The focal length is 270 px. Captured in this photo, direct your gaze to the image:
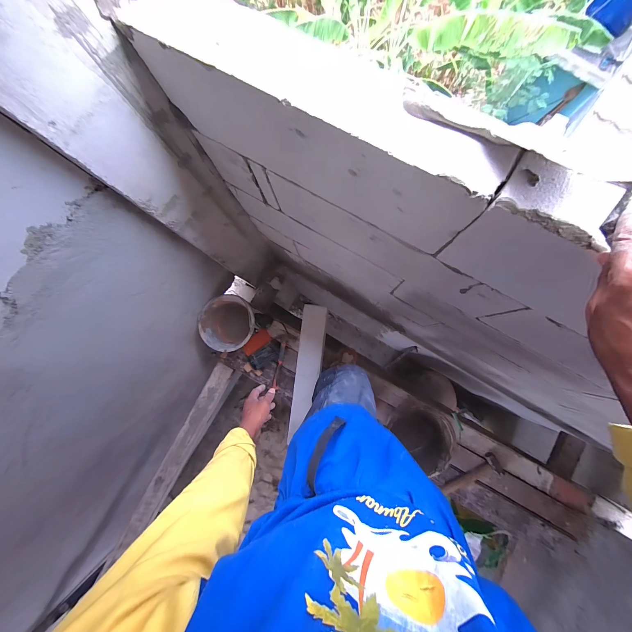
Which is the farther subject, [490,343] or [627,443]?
[490,343]

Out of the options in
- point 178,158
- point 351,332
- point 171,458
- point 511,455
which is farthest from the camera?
point 351,332

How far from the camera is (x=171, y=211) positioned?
2.268 ft

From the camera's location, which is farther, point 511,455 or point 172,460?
point 172,460

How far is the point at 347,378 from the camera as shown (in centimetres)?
73.2

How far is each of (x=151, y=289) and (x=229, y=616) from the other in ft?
2.934

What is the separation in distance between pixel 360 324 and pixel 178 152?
2053 millimetres

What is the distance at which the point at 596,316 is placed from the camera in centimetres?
25.4

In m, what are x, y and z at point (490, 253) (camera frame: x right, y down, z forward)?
(0.440, -0.157, 0.670)

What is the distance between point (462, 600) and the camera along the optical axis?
0.691 ft

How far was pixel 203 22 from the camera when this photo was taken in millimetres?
375

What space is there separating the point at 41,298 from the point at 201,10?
622 millimetres

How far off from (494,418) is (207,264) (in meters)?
2.394

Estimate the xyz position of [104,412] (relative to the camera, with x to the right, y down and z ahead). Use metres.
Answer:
(-0.779, 0.357, 0.977)

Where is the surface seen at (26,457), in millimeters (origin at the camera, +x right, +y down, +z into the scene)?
(-851, 414, 779)

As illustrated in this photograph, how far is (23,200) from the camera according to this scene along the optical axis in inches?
19.87

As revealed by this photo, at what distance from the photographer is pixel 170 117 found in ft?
1.806

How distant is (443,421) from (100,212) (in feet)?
4.319

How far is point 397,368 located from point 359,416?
82.47 inches

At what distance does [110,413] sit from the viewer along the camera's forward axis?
100.9 cm

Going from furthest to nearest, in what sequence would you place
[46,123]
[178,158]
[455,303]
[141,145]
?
[455,303]
[178,158]
[141,145]
[46,123]

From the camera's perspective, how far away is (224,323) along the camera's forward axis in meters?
1.433

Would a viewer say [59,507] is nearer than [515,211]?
No
